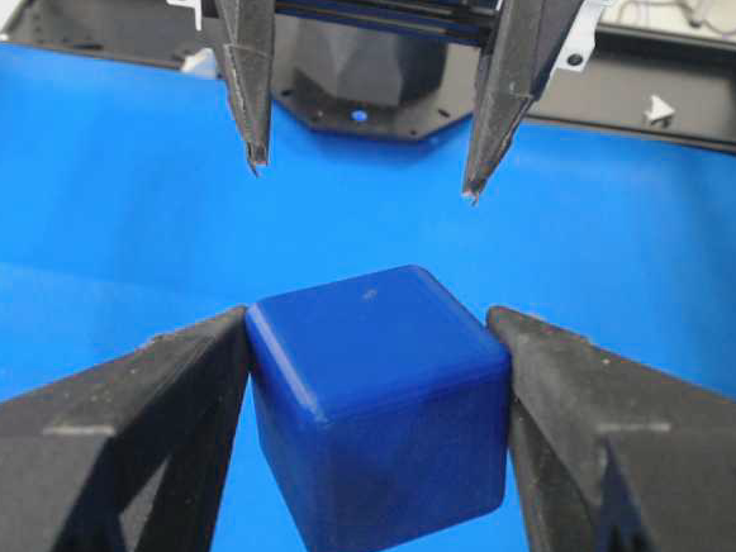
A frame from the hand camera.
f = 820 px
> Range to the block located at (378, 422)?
12.5 centimeters
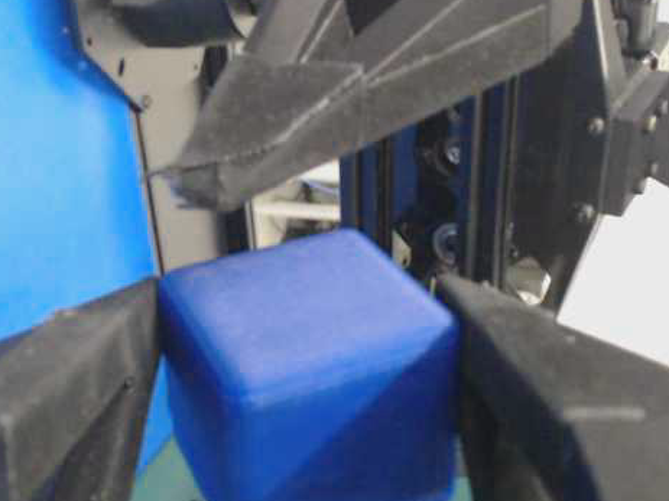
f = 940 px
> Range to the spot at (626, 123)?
22.0 centimeters
